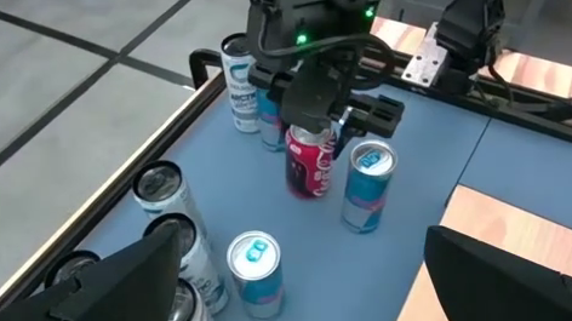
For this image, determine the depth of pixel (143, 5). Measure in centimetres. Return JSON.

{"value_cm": 238.4}

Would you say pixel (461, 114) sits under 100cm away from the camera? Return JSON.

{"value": true}

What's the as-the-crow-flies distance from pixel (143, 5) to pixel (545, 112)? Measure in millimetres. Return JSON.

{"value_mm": 2337}

